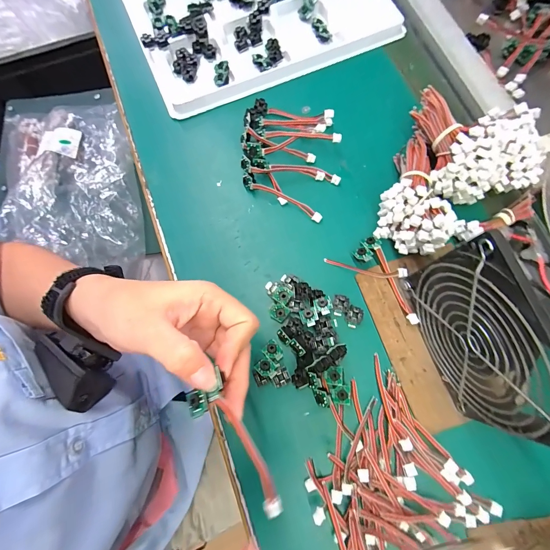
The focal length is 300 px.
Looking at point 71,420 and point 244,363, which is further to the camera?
point 71,420

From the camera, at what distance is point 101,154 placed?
0.566 m

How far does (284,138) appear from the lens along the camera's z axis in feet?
0.983

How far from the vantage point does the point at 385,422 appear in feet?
0.798

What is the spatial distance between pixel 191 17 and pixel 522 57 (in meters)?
0.377

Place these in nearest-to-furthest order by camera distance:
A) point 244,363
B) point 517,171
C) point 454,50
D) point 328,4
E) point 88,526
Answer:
1. point 244,363
2. point 88,526
3. point 517,171
4. point 454,50
5. point 328,4

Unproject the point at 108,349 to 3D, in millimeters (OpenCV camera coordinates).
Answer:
(-128, 58, 228)

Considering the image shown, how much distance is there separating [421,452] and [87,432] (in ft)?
0.849

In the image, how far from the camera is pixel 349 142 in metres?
0.311

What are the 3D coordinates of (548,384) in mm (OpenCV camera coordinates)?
(142, 57, 154)

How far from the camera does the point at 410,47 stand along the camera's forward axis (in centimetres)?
34.4

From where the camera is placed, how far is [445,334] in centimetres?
22.3

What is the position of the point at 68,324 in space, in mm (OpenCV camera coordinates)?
(-147, 35, 211)

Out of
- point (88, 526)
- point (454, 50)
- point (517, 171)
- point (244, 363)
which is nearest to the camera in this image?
point (244, 363)

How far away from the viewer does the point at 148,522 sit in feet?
1.013

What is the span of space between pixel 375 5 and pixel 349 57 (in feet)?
0.454

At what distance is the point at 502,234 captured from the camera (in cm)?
15.6

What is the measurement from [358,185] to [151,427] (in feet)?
1.051

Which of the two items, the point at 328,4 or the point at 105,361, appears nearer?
the point at 105,361

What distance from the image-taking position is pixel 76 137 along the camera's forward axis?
551 mm

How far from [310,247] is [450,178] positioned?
0.135 m

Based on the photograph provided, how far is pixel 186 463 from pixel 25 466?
0.690 ft
